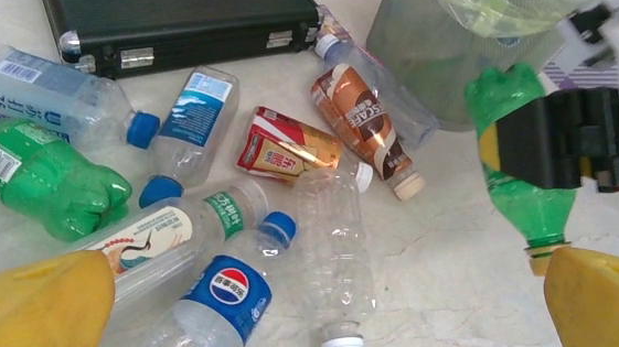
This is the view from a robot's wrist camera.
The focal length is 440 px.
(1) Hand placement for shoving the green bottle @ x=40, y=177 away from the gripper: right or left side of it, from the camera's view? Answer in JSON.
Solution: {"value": "right"}
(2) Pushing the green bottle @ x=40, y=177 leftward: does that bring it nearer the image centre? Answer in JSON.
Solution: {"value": "no"}
